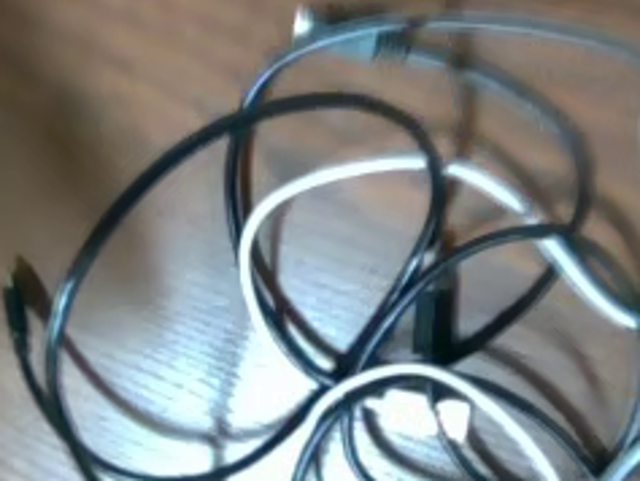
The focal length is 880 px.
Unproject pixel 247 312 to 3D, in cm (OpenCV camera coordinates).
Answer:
(-2.6, 2.5, 30.9)

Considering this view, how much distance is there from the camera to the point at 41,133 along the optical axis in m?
0.32

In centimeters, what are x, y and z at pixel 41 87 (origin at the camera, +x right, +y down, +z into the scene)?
(-10.2, -5.6, 31.6)

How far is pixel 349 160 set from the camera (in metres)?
0.29

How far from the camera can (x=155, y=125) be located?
1.010 feet

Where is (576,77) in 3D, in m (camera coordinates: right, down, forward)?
(0.078, -0.050, 0.275)

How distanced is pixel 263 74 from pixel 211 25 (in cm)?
2.5

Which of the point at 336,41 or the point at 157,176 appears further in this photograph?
the point at 157,176

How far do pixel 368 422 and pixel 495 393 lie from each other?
0.04 m

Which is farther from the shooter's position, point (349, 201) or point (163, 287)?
point (163, 287)

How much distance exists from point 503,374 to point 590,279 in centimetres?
4.2

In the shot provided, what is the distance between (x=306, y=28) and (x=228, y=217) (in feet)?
0.23

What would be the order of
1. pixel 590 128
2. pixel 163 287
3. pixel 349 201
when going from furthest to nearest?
1. pixel 163 287
2. pixel 349 201
3. pixel 590 128

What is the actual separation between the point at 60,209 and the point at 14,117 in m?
0.04

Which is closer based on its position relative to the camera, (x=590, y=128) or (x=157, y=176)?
(x=590, y=128)

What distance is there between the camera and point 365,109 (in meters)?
0.29

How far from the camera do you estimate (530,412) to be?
0.29 metres

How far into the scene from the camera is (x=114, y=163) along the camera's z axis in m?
0.31

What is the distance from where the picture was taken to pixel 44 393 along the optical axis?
0.33 meters

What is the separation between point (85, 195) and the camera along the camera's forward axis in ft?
1.04

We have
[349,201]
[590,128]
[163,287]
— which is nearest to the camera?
[590,128]

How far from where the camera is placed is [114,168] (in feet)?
1.03

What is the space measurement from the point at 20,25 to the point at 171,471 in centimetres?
17.4
